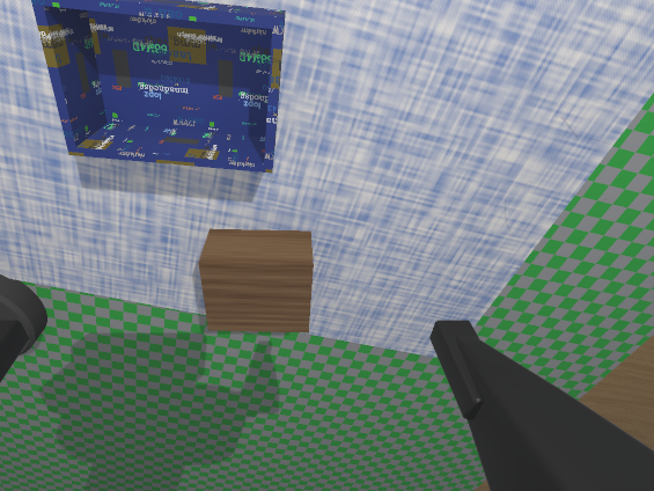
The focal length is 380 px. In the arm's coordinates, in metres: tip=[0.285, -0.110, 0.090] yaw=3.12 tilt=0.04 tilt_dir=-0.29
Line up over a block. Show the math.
Block: pixel (257, 280)
Spot straight below the gripper: (267, 124)
Gap right in the image: about -0.005 m
Gap up in the image: about -0.092 m
Image right, in the arm's axes = (cos(yaw), sin(yaw)) = (cos(3.12), sin(3.12)) = (-1.000, 0.022)
Image up, in the arm's axes = (-sin(yaw), cos(yaw)) = (-0.022, -1.000)
Move = gap right * image right + gap up * image up = -0.005 * (-1.000, 0.022) + (-0.092) * (-0.022, -1.000) = (0.007, 0.092) m
Target = tip + move = (0.285, -0.110) + (0.007, 0.092) = (0.292, -0.018) m
Distance to move = sqrt(0.007^2 + 0.092^2) = 0.092 m
Lined up before the move (within 0.02 m)? 0.092 >= 0.02, so no
